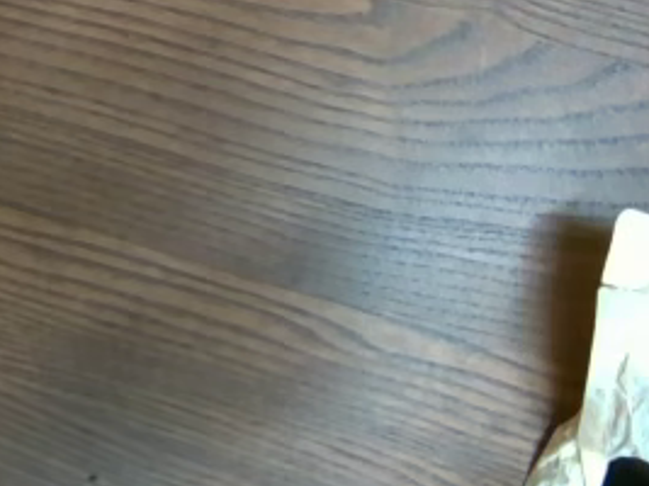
The picture puts pixel (x=173, y=149) at a depth of 12.2 inches.
The range from the camera to pixel (x=424, y=416) is 12.7 inches.
The camera is separated from pixel (x=229, y=81) by 12.2 inches.
Looking through the camera, pixel (x=441, y=71) is about 12.5 inches away.
Pixel (x=538, y=125) lies at roughly 12.6 inches from the camera.
The distance of pixel (x=441, y=71) from pixel (x=424, y=416) is about 5.4 inches.
Pixel (x=630, y=139) sits 12.7 inches from the camera.
Between pixel (x=173, y=149) and pixel (x=96, y=222), the distance is 1.7 inches.
